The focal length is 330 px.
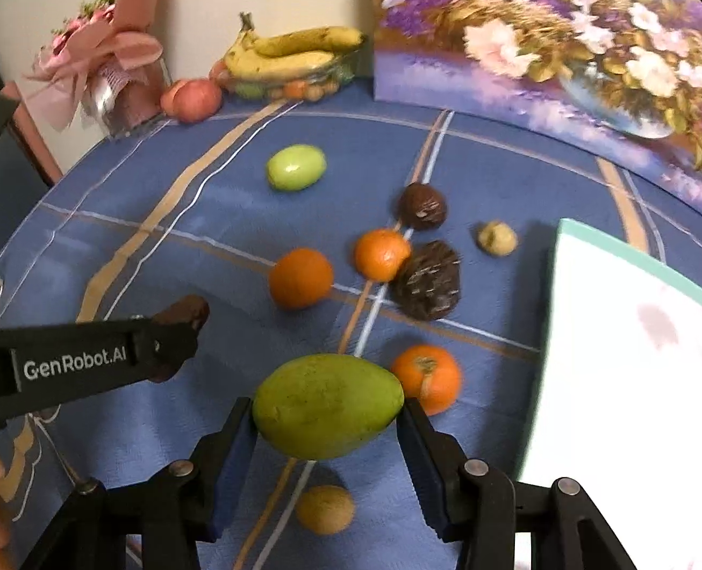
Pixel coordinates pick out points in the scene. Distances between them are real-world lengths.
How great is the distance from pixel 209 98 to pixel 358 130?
9.69 inches

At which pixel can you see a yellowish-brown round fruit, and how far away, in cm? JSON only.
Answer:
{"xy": [324, 509], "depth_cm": 11.9}

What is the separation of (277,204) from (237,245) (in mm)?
50

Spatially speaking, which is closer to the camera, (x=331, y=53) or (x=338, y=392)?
(x=338, y=392)

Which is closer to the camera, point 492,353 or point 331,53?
point 492,353

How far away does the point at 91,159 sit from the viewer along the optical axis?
43.5 cm

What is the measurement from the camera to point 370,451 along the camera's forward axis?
15.0 centimetres

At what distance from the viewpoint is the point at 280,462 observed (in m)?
0.149

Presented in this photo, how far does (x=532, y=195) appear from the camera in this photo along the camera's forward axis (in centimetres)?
24.8

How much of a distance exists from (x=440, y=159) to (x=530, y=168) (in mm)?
93

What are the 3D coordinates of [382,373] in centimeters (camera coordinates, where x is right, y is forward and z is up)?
(1.1, 11.2, -3.1)

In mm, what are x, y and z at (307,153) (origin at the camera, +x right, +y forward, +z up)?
(-34, 259, 111)

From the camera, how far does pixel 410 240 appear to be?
230mm

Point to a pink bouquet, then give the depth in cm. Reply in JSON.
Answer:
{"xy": [110, 75], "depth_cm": 31.5}

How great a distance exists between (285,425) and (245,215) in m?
0.206

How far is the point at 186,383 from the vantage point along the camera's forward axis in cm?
17.7

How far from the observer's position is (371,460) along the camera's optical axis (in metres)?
0.148

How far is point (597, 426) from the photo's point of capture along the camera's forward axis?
0.139m

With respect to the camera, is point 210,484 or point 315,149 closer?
point 210,484

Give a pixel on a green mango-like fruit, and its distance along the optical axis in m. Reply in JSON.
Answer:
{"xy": [328, 407], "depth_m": 0.097}
